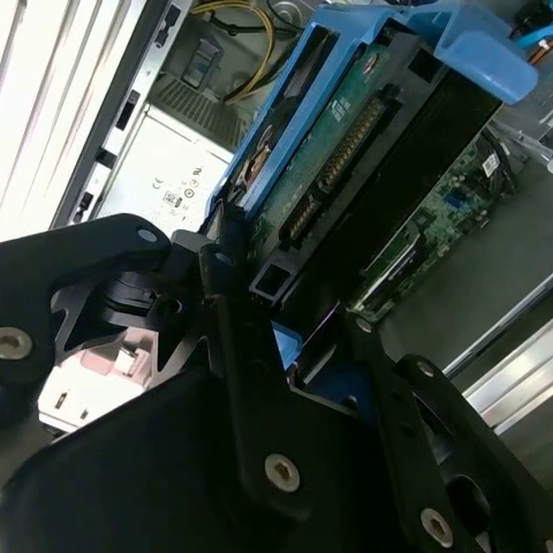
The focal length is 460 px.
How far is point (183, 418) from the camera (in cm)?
7.5
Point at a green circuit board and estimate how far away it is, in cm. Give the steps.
Location: (327, 137)
Endpoints: (251, 259), (385, 50)
Apparent span = √((385 - 251)² + (259 - 50)²) = 248 px
Real span ≈ 6.7 cm
Distance from the camera = focal length × real span / apparent span = 460 × 6.7 / 248 = 12.4 cm
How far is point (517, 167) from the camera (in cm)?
44.7
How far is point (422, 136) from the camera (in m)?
0.111
